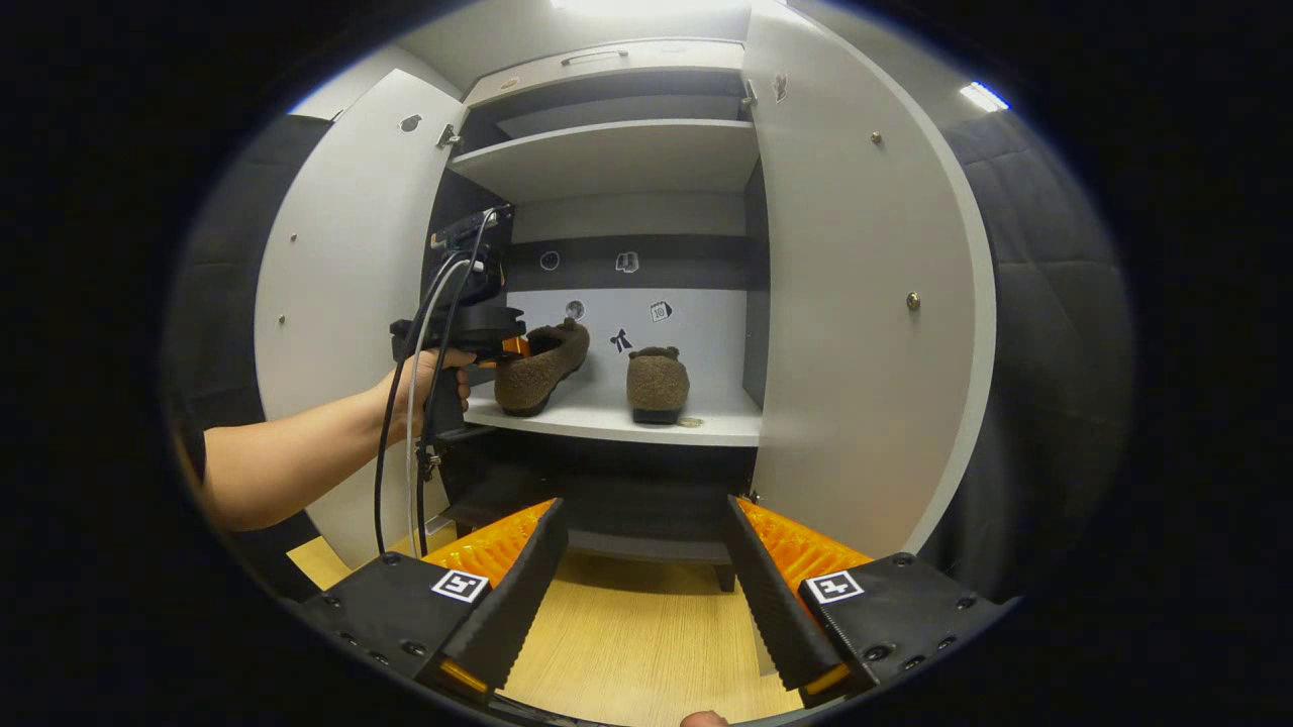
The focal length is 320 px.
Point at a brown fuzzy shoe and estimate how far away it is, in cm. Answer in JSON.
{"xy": [658, 375], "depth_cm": 37.4}
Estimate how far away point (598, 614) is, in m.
0.326
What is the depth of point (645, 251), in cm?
58.9
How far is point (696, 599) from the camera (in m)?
0.364
